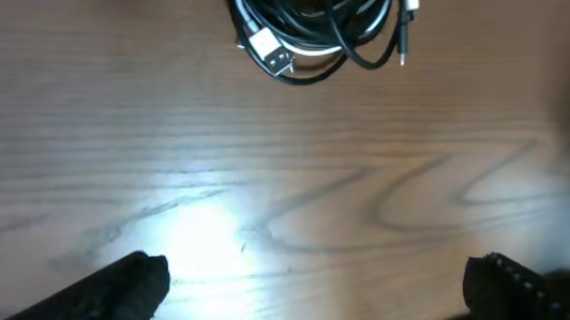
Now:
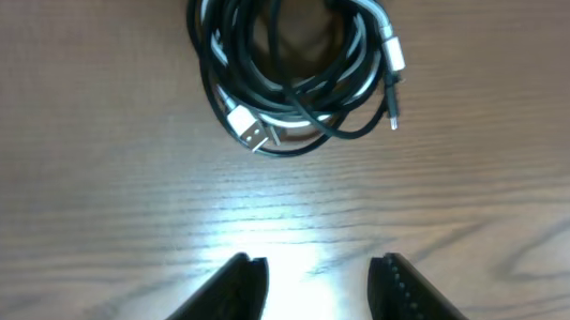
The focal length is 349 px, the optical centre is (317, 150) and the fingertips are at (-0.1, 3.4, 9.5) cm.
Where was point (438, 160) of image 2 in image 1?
[419, 99]
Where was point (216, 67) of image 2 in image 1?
out of view
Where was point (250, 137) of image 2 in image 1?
[273, 61]
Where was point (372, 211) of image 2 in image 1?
[361, 142]
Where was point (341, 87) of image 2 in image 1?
[356, 21]
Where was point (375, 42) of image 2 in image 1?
out of view
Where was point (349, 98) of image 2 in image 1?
[362, 33]
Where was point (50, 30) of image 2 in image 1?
out of view
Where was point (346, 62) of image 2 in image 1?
out of view
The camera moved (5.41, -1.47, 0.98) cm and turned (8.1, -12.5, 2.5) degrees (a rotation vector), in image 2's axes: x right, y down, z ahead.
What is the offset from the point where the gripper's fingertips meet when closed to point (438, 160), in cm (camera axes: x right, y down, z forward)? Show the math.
Same point in image 1: (419, 99)
Lens distortion: small
Corrected for the turn = (419, 99) rotated by (-8.1, 12.5, -2.5) degrees = (505, 140)
Disparity in x = 505 − 438 = 67 px
Pixels from centre = 505 − 317 = 188 px
Depth = (focal length × move right − pixels from centre × move ahead) / disparity = (349 × 5.41 − 188 × 0.98) / 67 = (1888.09 − 184.24) / 67 = 1703.85 / 67 = 25.4 cm
Right of the camera = (x − centre x) × depth / focal length = (438 − 317) × 25.4 / 349 = 8.8 cm
Down from the camera = (y − centre y) × depth / focal length = (160 − 150) × 25.4 / 349 = 0.7 cm
Offset = (right, down, depth) − fingertips = (8.8, 0.7, 25.4) − (-0.1, 3.4, 9.5) = (8.9, -2.7, 15.9) cm
If I closed now, would that point be between the fingertips? no
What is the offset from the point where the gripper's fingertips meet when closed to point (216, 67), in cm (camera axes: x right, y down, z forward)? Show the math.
Same point in image 1: out of view, so can't triangulate
Depth ≈ 18.7 cm
Right of the camera = (x − centre x) × depth / focal length = (216 − 317) × 18.7 / 349 = -5.4 cm
Down from the camera = (y − centre y) × depth / focal length = (67 − 150) × 18.7 / 349 = -4.4 cm
Offset = (right, down, depth) − fingertips = (-5.4, -4.4, 18.7) − (-0.1, 3.4, 9.5) = (-5.3, -7.8, 9.2) cm
If I closed now, would that point be between the fingertips? no
